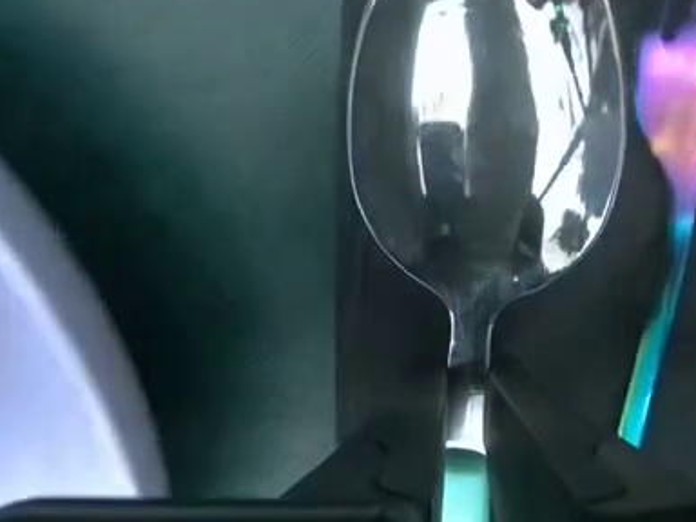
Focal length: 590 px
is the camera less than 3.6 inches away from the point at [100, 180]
No
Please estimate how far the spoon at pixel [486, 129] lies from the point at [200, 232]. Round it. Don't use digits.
Three inches
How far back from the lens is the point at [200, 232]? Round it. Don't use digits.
Five inches
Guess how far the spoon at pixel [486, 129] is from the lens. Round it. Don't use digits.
Four inches
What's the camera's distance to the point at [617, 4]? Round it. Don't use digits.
Four inches
